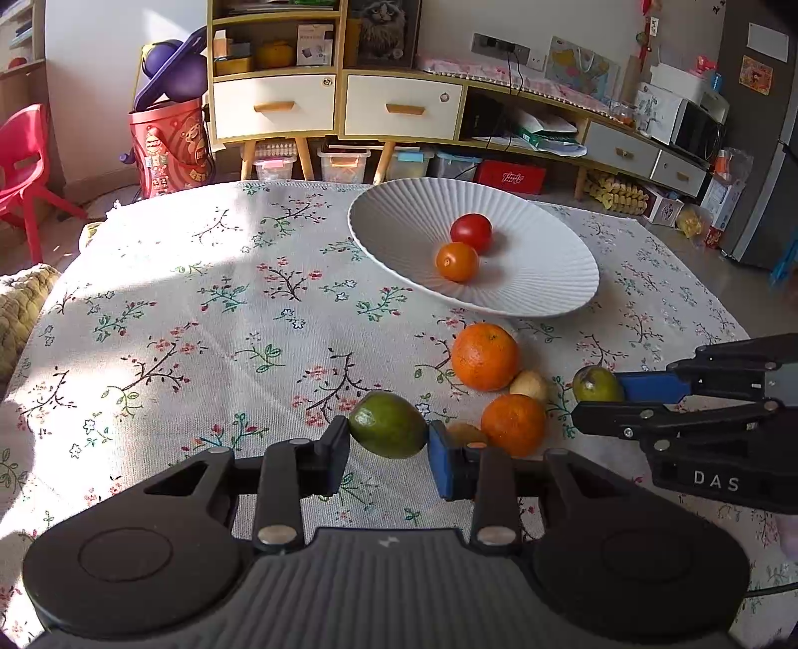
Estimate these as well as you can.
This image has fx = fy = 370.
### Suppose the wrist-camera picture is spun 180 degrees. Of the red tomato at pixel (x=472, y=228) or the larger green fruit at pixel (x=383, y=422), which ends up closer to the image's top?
the larger green fruit

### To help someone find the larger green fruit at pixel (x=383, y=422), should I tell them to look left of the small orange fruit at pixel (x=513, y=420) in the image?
yes

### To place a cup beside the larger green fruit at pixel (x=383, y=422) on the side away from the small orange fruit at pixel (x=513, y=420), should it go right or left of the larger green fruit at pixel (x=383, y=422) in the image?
left

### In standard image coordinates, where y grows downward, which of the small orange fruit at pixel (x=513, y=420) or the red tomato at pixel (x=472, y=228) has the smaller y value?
the red tomato

